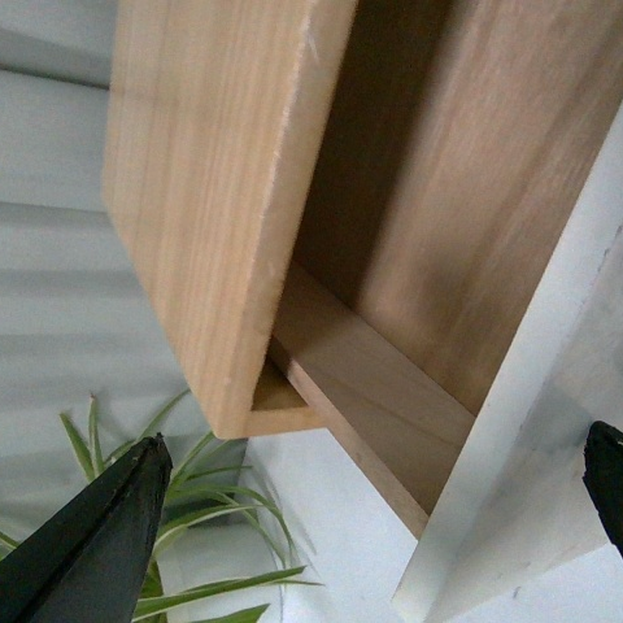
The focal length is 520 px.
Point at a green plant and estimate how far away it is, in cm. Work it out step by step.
Position in the image: (197, 500)
Opposite edges: (181, 460), (218, 594)
Size in pixels = sqrt((218 - 181)^2 + (594 - 460)^2) = 139 px
Real size ≈ 14.4 cm
Distance from the camera = focal length * real size / size in pixels = 520 * 14.4 / 139 = 53.9 cm
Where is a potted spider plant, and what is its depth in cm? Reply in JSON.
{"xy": [205, 558], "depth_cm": 53.0}
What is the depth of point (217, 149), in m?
0.163
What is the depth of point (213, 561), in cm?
53.2
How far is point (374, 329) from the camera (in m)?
0.219
